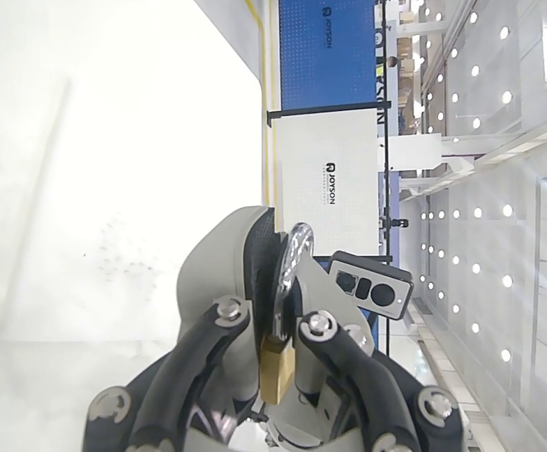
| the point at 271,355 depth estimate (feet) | 0.4 |
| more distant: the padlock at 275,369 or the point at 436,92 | point at 436,92 |
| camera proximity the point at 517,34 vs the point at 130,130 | point at 130,130 |
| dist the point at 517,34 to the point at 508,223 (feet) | 8.9 |
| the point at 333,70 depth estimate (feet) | 10.4 |
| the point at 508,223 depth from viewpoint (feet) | 16.9 |
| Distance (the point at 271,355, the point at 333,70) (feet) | 11.3 |
